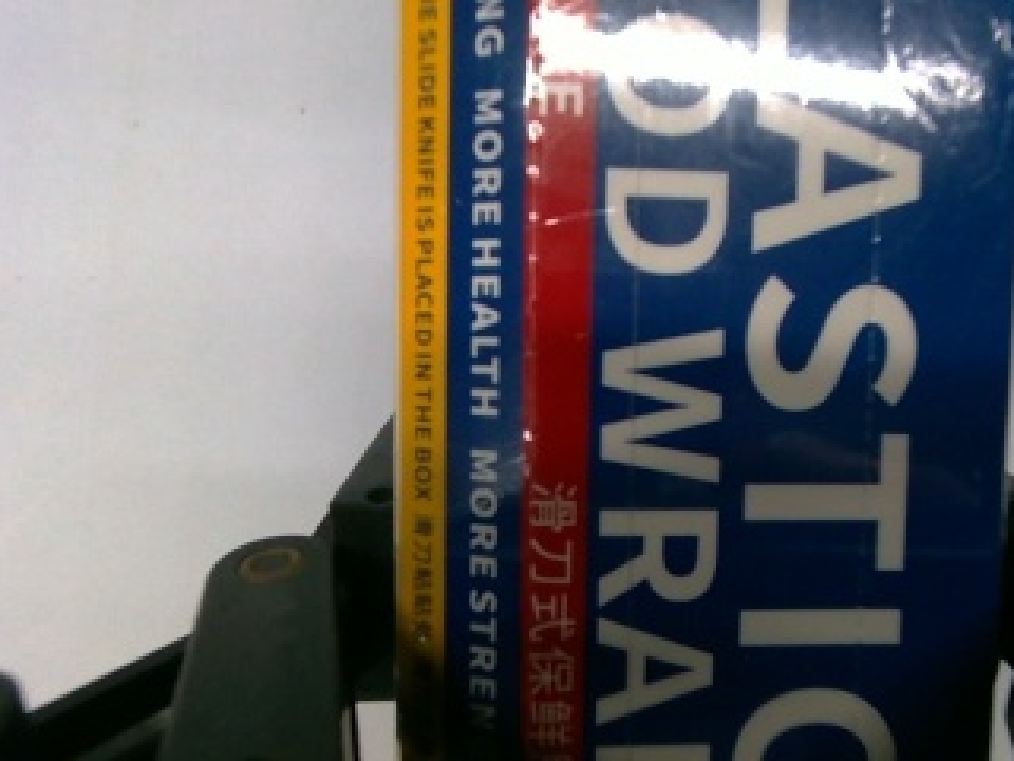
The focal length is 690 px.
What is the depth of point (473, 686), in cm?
5.2
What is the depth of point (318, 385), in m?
0.111
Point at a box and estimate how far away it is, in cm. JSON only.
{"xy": [711, 175], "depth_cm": 4.9}
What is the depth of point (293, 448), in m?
0.112
